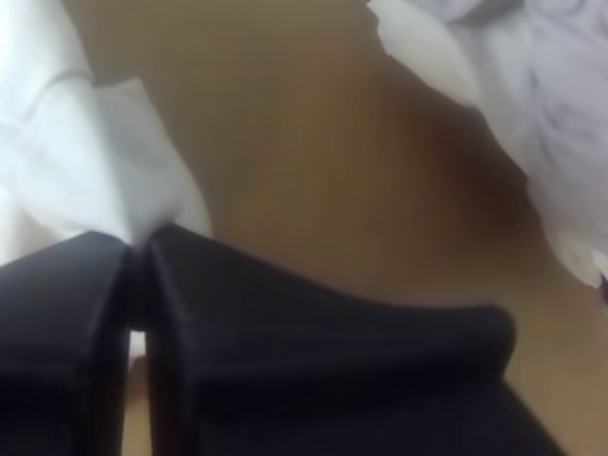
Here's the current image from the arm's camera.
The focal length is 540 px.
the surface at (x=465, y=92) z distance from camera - 25 cm
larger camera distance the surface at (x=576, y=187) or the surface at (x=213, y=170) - the surface at (x=213, y=170)
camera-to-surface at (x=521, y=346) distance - 28 cm
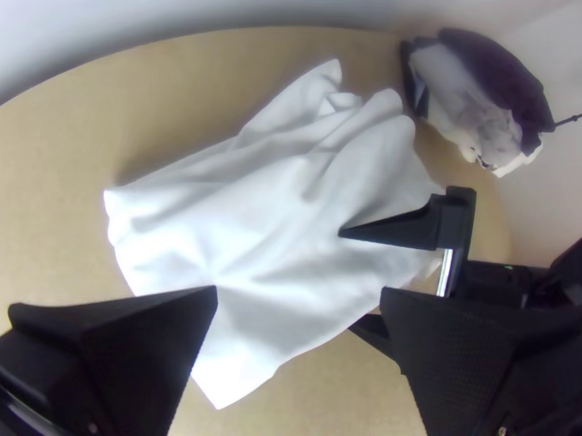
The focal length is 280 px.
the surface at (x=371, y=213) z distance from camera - 22 cm
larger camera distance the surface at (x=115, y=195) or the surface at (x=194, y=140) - the surface at (x=194, y=140)
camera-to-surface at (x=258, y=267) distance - 19 cm
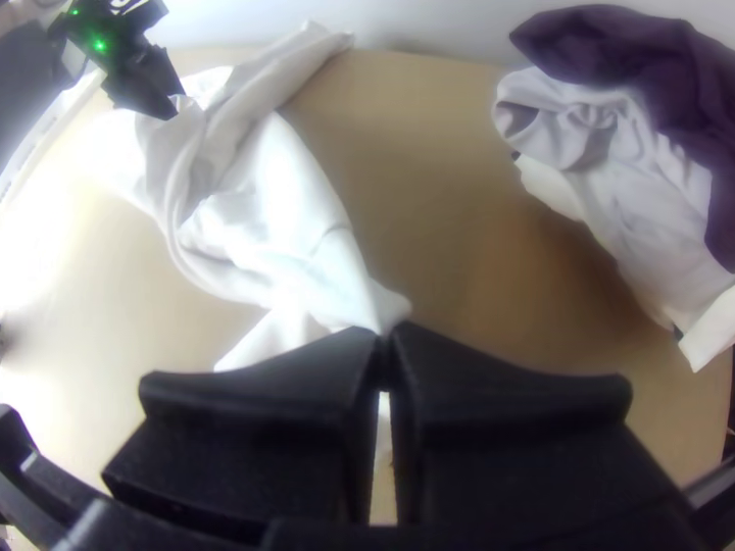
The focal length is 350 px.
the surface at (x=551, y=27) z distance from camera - 16 cm
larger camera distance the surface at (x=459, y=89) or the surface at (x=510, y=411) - the surface at (x=459, y=89)
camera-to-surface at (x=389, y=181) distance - 33 cm
